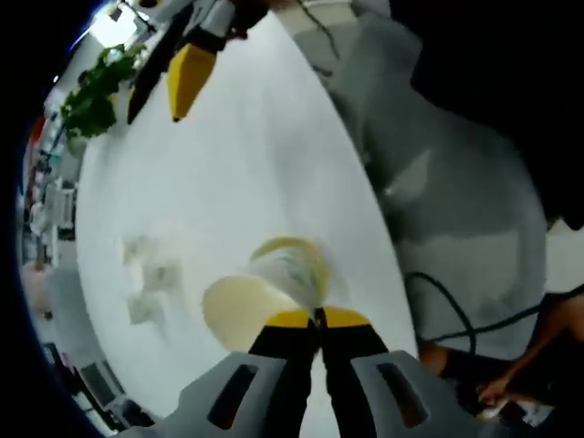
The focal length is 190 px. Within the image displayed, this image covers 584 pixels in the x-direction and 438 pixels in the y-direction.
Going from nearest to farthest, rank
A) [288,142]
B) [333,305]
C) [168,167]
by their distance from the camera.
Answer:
[333,305] → [288,142] → [168,167]

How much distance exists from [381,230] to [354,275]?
0.07m

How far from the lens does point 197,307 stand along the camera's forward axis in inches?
10.18

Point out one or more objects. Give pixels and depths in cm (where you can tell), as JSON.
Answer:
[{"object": "black cable", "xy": [453, 302]}, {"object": "paper cup", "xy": [245, 311], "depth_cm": 9.1}]

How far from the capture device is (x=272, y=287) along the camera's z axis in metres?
0.09

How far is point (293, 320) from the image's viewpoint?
84mm

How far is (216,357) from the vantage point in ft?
0.81

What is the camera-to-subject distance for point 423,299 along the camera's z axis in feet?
0.74

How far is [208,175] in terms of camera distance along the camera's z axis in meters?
0.27

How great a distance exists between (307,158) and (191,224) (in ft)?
0.69

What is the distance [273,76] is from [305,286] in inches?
14.28

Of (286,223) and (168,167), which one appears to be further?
(168,167)

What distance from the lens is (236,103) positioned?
28.1 cm

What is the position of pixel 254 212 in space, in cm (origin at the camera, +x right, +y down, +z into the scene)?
(-8.2, -1.8, 26.0)

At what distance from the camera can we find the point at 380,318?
0.23 metres

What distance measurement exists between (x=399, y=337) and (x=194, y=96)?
337mm

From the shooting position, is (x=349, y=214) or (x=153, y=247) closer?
(x=349, y=214)

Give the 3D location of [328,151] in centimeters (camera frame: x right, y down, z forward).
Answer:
(2.1, -10.2, 25.6)
